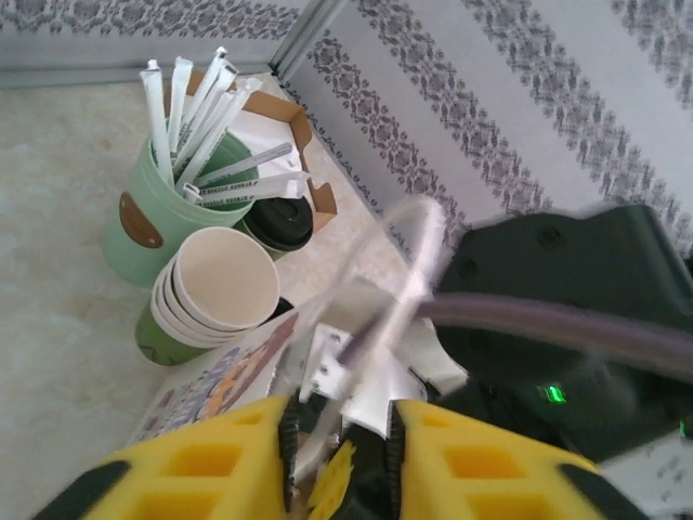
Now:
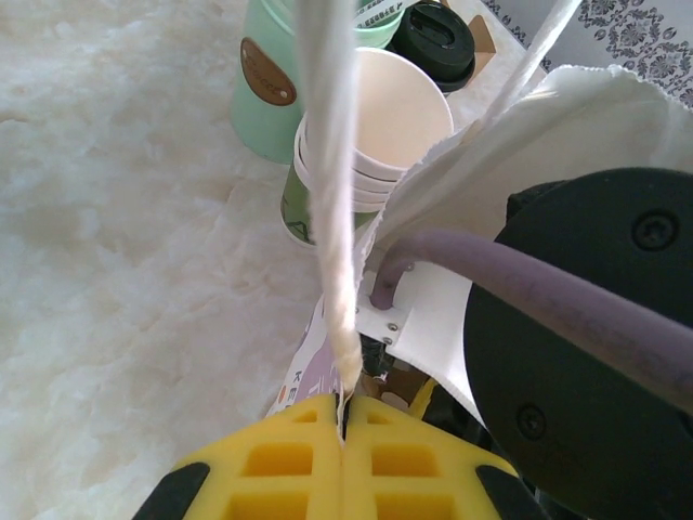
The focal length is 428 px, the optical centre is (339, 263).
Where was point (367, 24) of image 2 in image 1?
[227, 201]
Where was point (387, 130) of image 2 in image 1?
[233, 282]
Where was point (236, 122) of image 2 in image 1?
[106, 248]
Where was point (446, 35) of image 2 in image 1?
[292, 209]
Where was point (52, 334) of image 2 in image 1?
out of view
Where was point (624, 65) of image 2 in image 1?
hidden
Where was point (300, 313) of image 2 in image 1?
[138, 428]
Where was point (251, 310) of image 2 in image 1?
[90, 424]
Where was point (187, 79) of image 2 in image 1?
[65, 202]
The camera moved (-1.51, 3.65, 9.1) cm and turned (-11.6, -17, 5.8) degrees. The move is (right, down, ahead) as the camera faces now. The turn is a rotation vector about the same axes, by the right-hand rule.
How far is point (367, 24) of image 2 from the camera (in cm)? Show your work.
Same point in image 1: (227, 201)
Lens distortion: small
Corrected for the turn = (227, 201) rotated by (11.6, 17, -5.8) degrees = (344, 118)
Parallax in y = 118 - 24 = 94 px
Pixels from centre = 118 - 263 = -145 px
Depth = (focal length * move down - pixels from centre * move ahead) / parallax = (428 * 3.65 - (-145) * 9.1) / 94 = (1562.2 - (-1319.5)) / 94 = 2881.7 / 94 = 30.7 cm
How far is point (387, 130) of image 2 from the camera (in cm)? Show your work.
Same point in image 1: (233, 282)
Lens distortion: small
Corrected for the turn = (233, 282) rotated by (11.6, 17, -5.8) degrees = (360, 199)
Parallax in y = 199 - 130 = 69 px
Pixels from centre = 199 - 263 = -64 px
Depth = (focal length * move down - pixels from centre * move ahead) / parallax = (428 * 3.65 - (-64) * 9.1) / 69 = (1562.2 - (-582.4)) / 69 = 2144.6 / 69 = 31.1 cm
